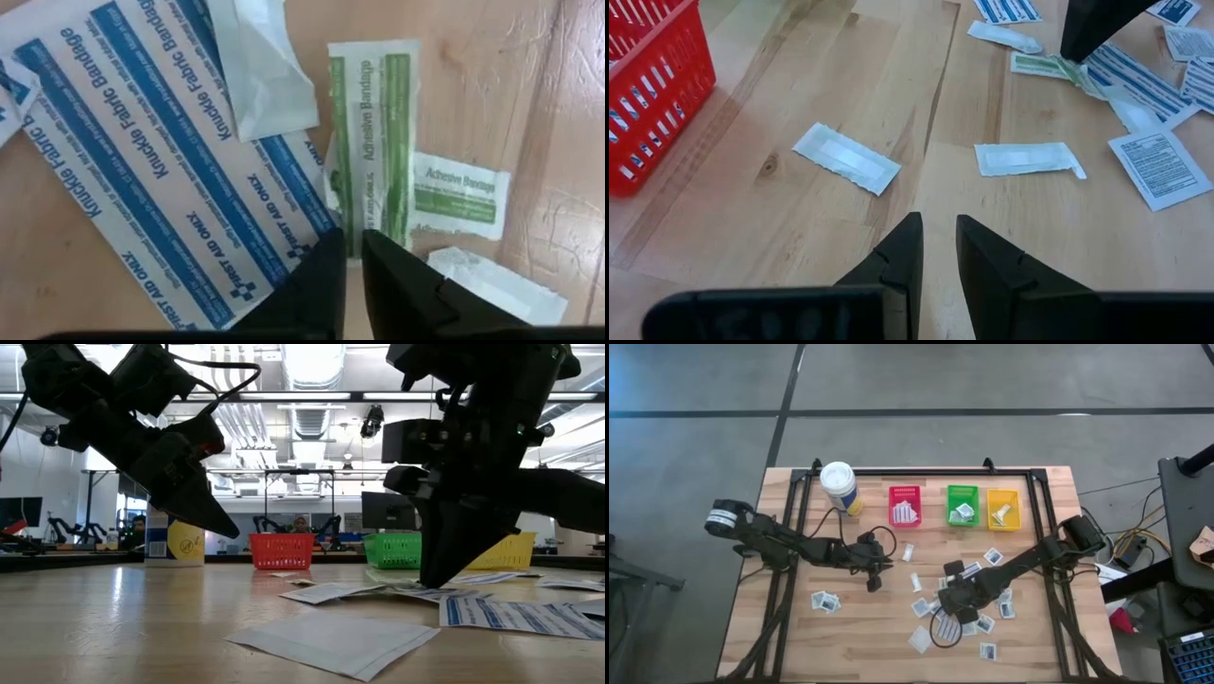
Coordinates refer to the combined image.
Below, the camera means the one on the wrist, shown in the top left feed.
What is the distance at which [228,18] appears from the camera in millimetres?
94

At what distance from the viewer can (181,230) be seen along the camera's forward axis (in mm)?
94

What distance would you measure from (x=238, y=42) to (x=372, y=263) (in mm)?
62

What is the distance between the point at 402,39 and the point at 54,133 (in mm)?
88

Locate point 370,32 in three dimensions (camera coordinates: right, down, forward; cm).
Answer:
(1.8, -3.7, 10.5)

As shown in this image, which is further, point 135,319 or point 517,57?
point 517,57

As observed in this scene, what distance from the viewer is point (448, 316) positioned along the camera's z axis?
0.061 metres

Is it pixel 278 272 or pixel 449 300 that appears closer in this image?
pixel 449 300

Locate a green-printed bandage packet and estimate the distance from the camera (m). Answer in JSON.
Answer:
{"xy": [371, 145], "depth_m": 0.105}

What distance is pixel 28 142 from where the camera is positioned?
0.284 feet

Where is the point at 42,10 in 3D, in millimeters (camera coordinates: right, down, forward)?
(-55, -34, 86)

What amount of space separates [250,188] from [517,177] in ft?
0.271

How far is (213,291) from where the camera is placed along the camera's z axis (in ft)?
0.316

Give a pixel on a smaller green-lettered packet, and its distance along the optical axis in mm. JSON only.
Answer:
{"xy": [459, 195], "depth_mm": 112}

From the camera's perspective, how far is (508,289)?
118 millimetres

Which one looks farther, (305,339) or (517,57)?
(517,57)

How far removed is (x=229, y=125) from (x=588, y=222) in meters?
0.123

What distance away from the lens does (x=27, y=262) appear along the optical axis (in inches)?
3.43

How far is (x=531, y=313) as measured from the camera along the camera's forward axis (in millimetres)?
121

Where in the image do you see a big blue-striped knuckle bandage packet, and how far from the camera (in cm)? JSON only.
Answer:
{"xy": [149, 151], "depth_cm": 9.2}
